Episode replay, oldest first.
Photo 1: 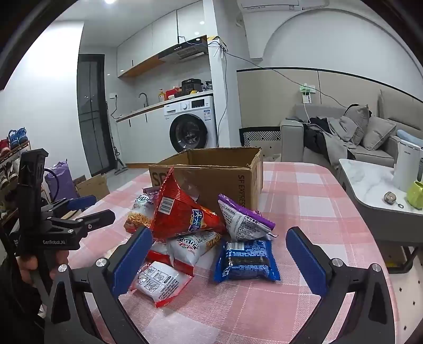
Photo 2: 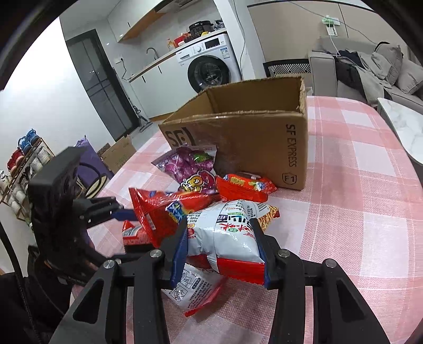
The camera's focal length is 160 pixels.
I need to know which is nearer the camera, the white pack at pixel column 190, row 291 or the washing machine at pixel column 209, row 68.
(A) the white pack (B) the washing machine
(A)
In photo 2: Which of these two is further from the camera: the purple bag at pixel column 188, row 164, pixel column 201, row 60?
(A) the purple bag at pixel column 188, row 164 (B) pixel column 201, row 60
(B)
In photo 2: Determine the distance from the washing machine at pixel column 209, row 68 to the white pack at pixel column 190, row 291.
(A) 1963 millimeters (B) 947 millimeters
(A)
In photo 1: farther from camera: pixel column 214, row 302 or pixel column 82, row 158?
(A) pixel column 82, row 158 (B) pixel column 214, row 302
(A)
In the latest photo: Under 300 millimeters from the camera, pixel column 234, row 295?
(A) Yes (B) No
(A)
